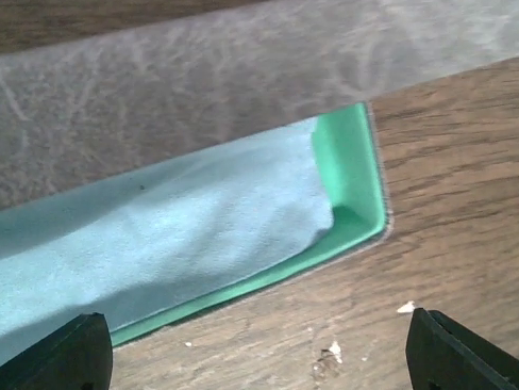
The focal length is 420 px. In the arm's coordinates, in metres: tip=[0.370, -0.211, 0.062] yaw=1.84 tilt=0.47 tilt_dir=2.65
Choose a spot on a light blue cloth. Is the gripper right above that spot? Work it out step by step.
Light blue cloth: pixel (131, 245)
Spot straight below the gripper: (213, 277)
Gap right in the image ≈ -0.026 m
Gap up in the image ≈ 0.012 m
Image right, in the arm's axes = (cos(yaw), sin(yaw)) = (cos(1.84), sin(1.84)) = (-0.266, 0.964)
Image up, in the arm's axes = (-sin(yaw), cos(yaw)) = (-0.964, -0.266)
Move = gap right × image right + gap up × image up = -0.026 × (-0.266, 0.964) + 0.012 × (-0.964, -0.266) = (-0.005, -0.028) m
New position = tip + move = (0.370, -0.211) + (-0.005, -0.028) = (0.365, -0.239) m
Length of the move = √((-0.005)² + (-0.028)²) = 0.028 m
Lined up (within 0.02 m)? 0.028 ≥ 0.02, so no
